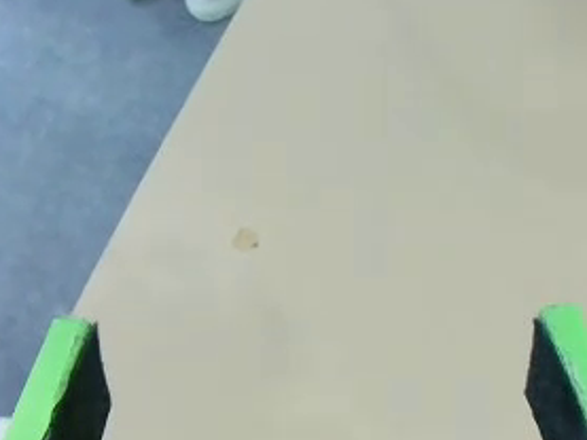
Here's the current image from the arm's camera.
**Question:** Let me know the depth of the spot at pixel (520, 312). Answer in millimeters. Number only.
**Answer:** 501

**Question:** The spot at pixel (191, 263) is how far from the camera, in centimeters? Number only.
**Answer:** 57.2

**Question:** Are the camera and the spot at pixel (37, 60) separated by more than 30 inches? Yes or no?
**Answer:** Yes

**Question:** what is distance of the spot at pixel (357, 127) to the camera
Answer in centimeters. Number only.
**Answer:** 56.5

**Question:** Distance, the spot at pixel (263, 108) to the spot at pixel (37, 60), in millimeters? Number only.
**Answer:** 1365

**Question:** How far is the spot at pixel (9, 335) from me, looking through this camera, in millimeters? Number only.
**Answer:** 1611

